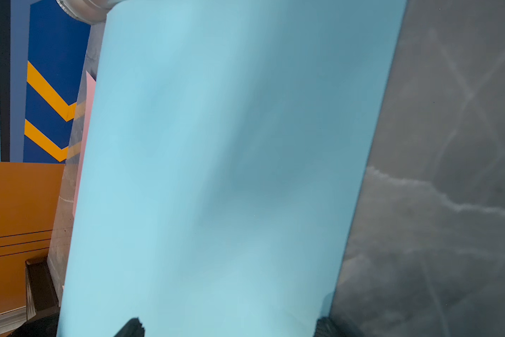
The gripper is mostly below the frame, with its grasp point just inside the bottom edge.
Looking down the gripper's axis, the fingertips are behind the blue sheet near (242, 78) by 7cm.
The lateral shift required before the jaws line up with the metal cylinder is 12cm left.
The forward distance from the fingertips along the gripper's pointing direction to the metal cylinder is 17cm.
